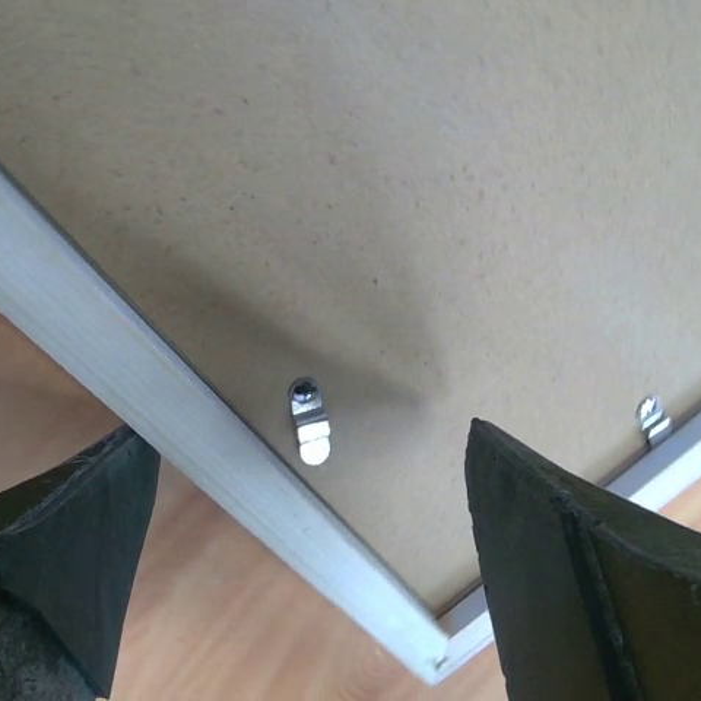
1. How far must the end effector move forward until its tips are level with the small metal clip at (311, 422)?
0.8 centimeters
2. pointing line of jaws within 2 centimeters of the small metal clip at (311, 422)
yes
